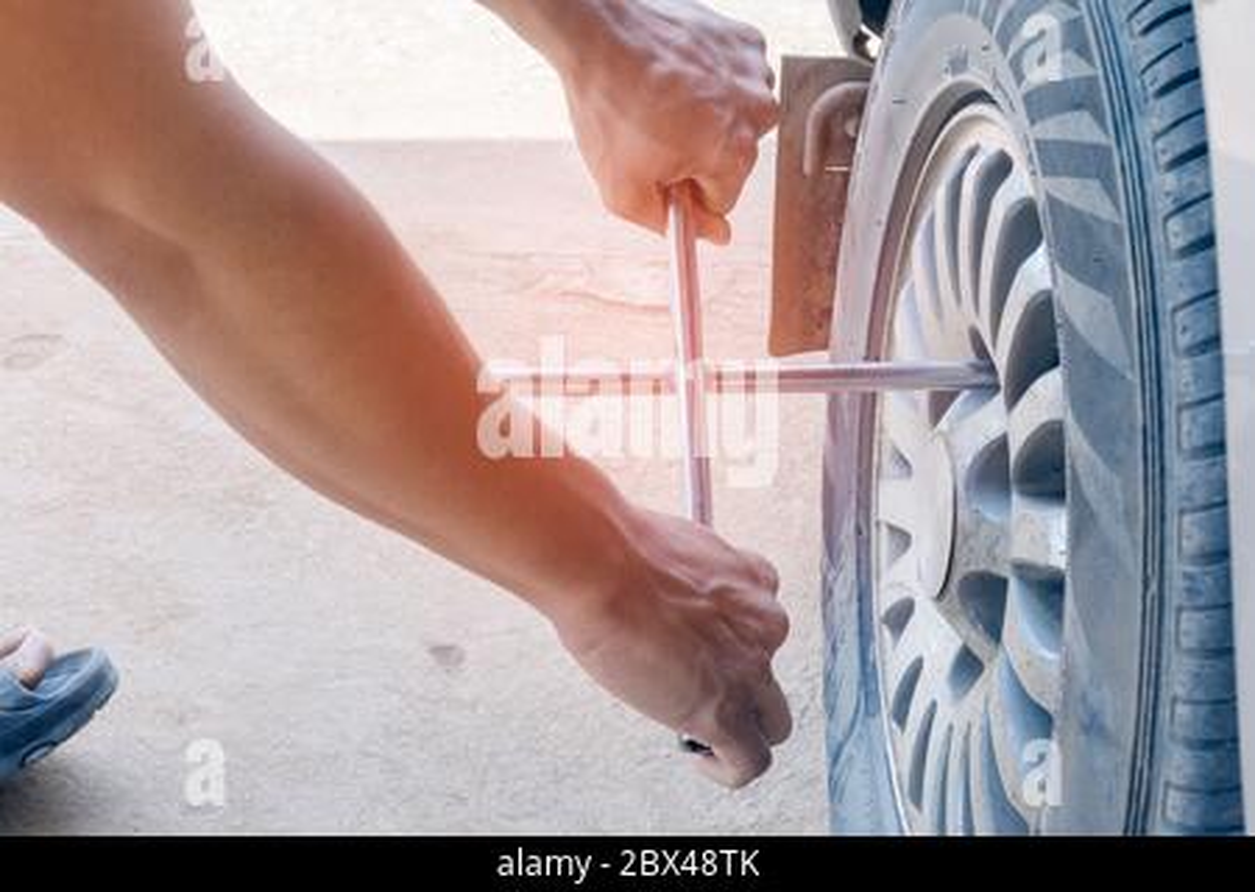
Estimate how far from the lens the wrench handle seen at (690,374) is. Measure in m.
Approximately 1.62 meters.

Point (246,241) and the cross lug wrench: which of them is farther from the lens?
The cross lug wrench.

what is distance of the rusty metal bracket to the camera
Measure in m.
Approximately 1.93 meters.

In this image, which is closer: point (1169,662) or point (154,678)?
Point (1169,662).

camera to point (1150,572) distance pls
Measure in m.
Approximately 1.32 meters.

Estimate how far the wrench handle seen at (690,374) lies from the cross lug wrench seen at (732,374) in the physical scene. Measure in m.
Approximately 0.05 meters.

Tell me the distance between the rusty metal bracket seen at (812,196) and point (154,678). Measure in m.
Approximately 0.66 meters.

